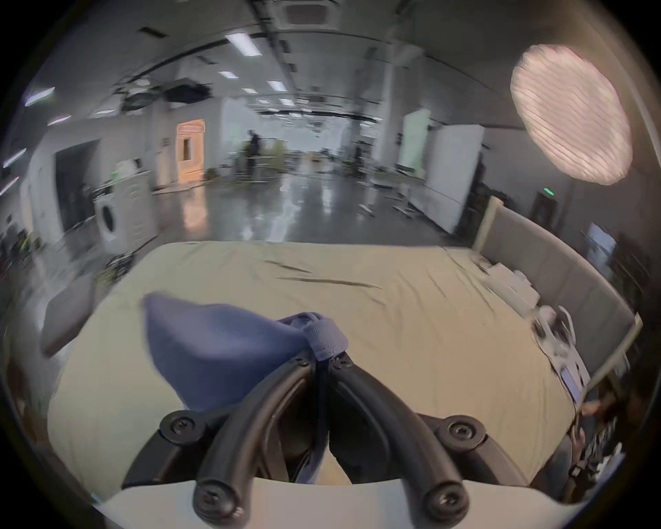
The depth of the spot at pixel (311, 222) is 262.9 centimetres.
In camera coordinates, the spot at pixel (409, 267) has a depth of 84.1 centimetres.
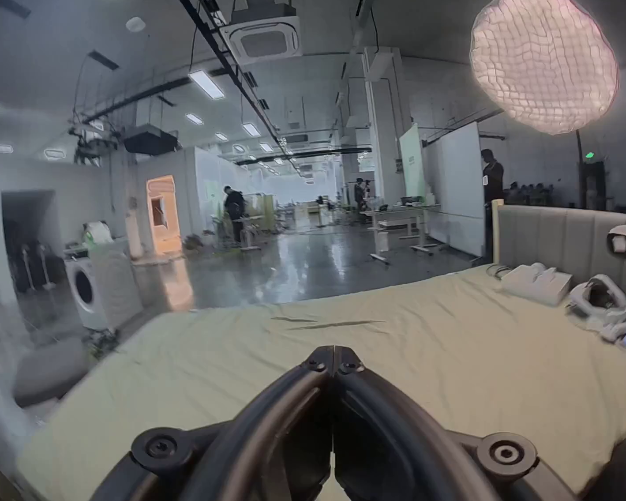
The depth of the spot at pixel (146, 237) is 661.9 centimetres.
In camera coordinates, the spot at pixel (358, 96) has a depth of 647.7 centimetres.
